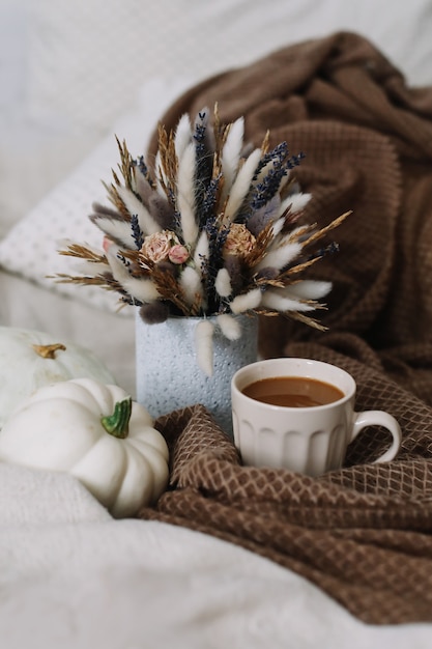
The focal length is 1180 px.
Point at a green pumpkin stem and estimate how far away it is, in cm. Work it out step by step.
Position in the image: (118, 419)
Edge pixels: (112, 434), (128, 397)
Size in the image = √((128 - 112)² + (434 - 397)²) = 40 px
Actual size ≈ 3.1 cm
Distance from the camera = focal length · actual size / size in the image = 1180 · 3.1 / 40 = 91.5 cm
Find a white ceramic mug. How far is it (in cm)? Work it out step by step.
Position in the image: (301, 426)
Edge pixels: (233, 410), (401, 434)
Size in the image = √((401 - 233)² + (434 - 410)²) = 170 px
Actual size ≈ 13.1 cm
Distance from the camera = focal length · actual size / size in the image = 1180 · 13.1 / 170 = 90.9 cm
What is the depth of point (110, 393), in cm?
94.4
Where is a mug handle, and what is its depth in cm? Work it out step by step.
Position in the image: (379, 422)
Edge pixels: (354, 413), (398, 449)
Size in the image = √((398 - 354)² + (449 - 413)²) = 57 px
Actual size ≈ 4.5 cm
Distance from the camera = focal length · actual size / size in the image = 1180 · 4.5 / 57 = 93.2 cm
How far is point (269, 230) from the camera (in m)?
0.940
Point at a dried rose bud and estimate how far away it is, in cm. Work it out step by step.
Position in the image: (159, 245)
Edge pixels: (143, 255), (174, 234)
Size in the image = √((174 - 143)² + (255 - 234)²) = 37 px
Actual size ≈ 3.0 cm
Distance from the camera = focal length · actual size / size in the image = 1180 · 3.0 / 37 = 95.7 cm
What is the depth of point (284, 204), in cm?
97.2
